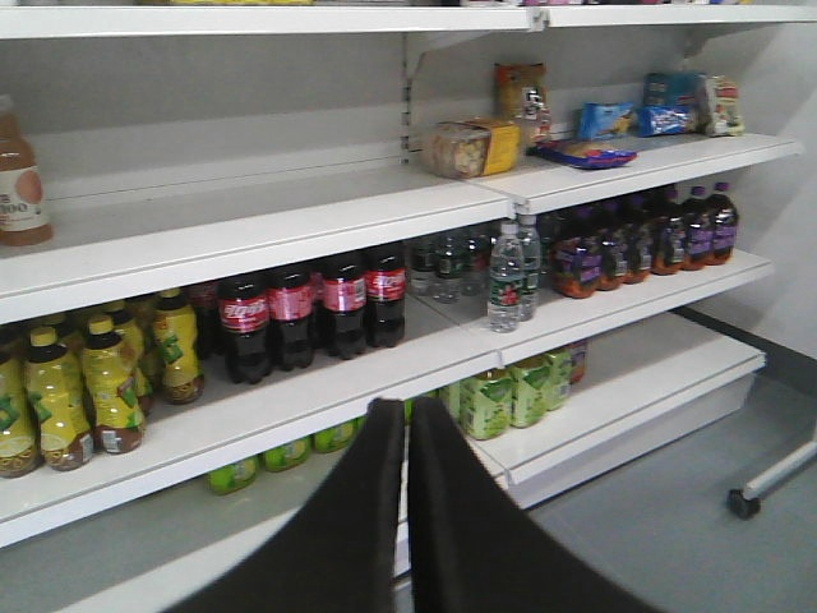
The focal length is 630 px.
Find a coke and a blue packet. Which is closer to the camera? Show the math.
Coke: pixel (384, 319), depth ≈ 116.6 cm
Blue packet: pixel (603, 121), depth ≈ 151.1 cm
Comparison: 116.6 < 151.1
Closer to the camera: coke
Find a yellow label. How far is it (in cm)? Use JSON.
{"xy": [52, 382], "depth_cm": 82.9}
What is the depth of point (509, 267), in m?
1.203
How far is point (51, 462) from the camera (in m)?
0.870
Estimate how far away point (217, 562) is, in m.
1.051
